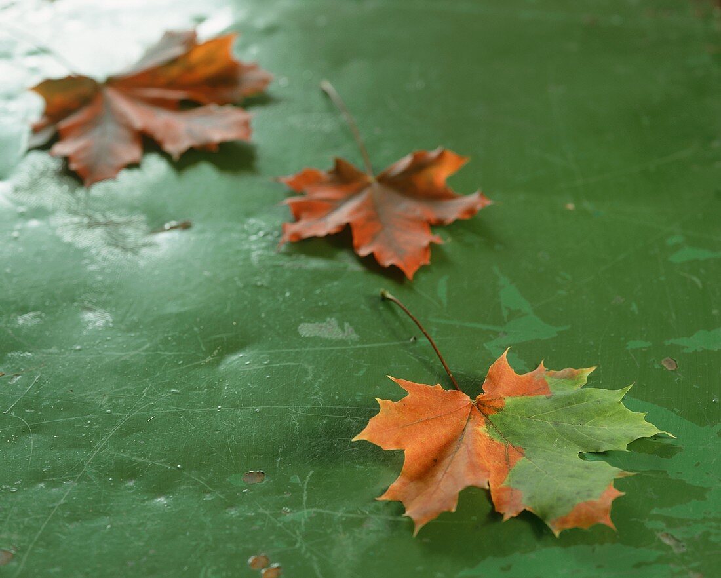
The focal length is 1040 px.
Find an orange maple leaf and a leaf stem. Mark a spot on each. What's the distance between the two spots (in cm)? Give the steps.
Orange maple leaf: at (509, 445), depth ≈ 39.1 cm
Leaf stem: at (423, 329), depth ≈ 44.5 cm
Difference across the image ≈ 5.1 cm
Depth difference = 44.5 - 39.1 = 5.4 cm
Straight-line distance = √(difference across the image² + depth difference²) = √(5.1² + 5.4²) = 7.4 cm
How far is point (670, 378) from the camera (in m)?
0.428
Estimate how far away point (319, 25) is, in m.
0.638
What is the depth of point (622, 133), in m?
0.552
